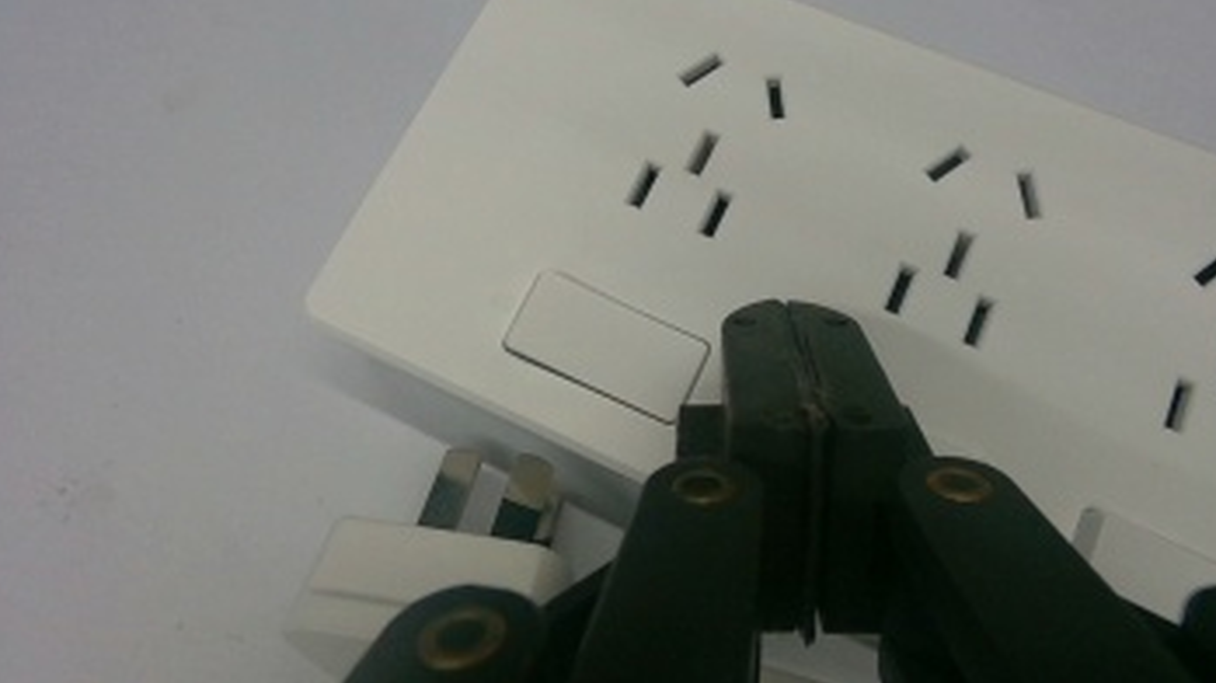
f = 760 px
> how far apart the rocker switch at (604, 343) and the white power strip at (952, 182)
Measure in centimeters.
About 6.1 cm, straight-line.
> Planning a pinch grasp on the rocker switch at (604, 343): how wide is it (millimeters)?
Something like 14 mm.
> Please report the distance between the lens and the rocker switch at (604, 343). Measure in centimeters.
I'd say 11.6 cm.
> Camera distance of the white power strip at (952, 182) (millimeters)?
I'd estimate 122 mm.
